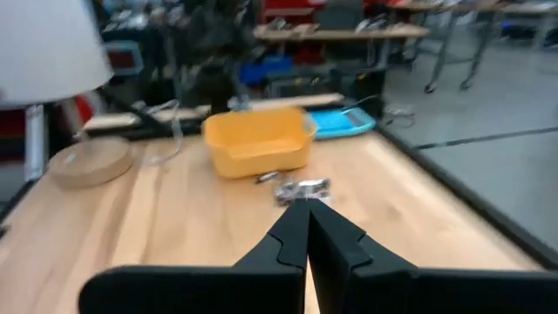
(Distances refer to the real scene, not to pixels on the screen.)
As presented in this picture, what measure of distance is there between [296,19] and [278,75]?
118.2 cm

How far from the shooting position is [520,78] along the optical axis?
11.691ft

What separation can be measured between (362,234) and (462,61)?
4147 millimetres

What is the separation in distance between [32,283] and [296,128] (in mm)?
468

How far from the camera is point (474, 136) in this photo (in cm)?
230.2

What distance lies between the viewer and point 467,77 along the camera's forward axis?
3399mm

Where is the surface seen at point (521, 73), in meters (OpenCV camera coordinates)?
(3.207, -1.129, 3.700)

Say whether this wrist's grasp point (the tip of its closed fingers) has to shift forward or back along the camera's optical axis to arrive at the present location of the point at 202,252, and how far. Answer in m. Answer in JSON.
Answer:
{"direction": "forward", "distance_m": 0.255}

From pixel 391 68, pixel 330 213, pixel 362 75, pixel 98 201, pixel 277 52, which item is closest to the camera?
pixel 330 213

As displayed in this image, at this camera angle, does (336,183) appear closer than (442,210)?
No

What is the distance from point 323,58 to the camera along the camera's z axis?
9.907 feet

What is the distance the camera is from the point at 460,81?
11.410ft

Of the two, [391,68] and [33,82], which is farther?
[391,68]

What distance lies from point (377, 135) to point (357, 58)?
262.5 centimetres

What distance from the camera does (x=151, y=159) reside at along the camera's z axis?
0.56 m

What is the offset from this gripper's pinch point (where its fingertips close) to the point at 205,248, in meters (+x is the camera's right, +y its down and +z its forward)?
(-0.108, 0.099, 0.261)

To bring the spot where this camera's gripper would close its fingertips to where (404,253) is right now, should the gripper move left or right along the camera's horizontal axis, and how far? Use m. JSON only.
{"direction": "right", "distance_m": 0.148}

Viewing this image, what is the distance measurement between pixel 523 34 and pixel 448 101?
2.83 metres

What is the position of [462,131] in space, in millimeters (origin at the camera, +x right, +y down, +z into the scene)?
(1554, -235, 2381)

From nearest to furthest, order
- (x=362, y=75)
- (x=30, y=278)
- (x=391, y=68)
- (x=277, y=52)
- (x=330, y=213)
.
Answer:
(x=330, y=213) → (x=30, y=278) → (x=362, y=75) → (x=277, y=52) → (x=391, y=68)

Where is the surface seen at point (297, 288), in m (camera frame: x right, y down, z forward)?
(0.002, 0.016, 0.035)

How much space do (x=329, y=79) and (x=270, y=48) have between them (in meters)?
0.90

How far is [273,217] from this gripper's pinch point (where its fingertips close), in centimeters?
31.7

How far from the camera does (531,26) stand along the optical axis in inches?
169.16

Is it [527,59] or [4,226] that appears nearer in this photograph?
[4,226]

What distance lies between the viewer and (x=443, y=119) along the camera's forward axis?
8.485 ft

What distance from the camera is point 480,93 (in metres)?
3.12
